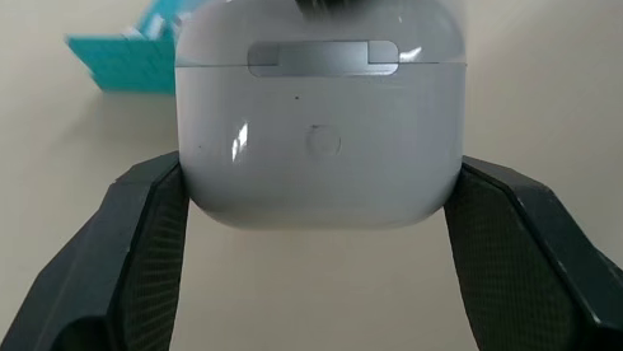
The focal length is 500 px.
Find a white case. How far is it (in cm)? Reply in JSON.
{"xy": [319, 116], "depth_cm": 8.6}
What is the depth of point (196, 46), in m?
0.089
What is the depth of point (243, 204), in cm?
8.9
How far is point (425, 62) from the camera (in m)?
0.086
